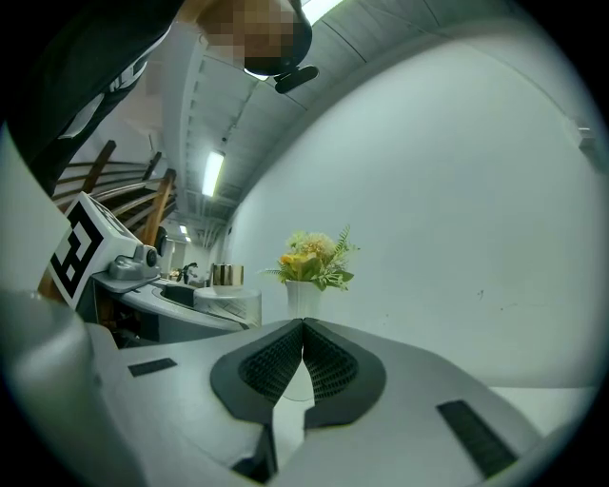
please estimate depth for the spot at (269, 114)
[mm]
1250 mm.
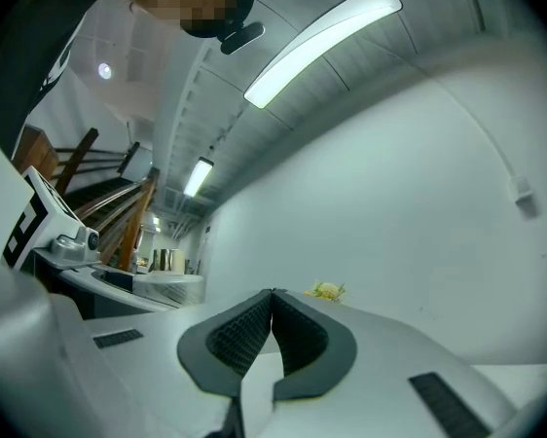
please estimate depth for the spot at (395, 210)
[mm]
529 mm.
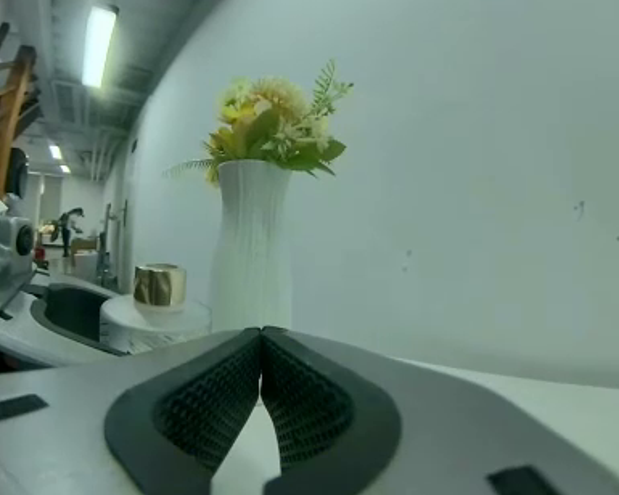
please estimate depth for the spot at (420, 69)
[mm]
332 mm.
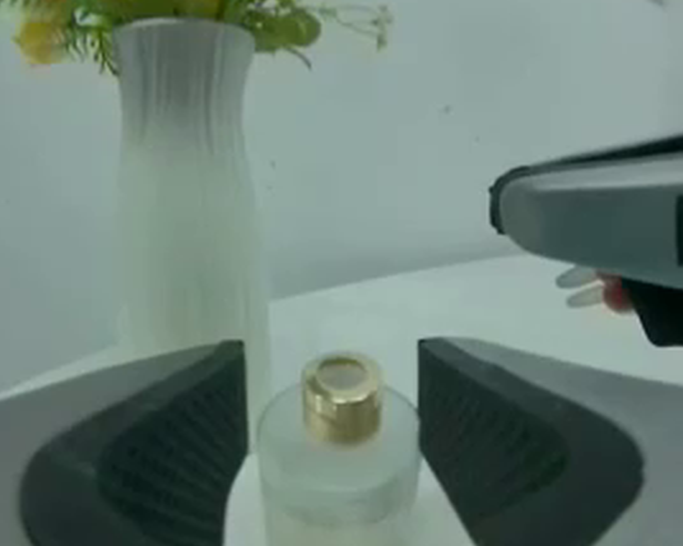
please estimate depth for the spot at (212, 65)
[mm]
134 mm.
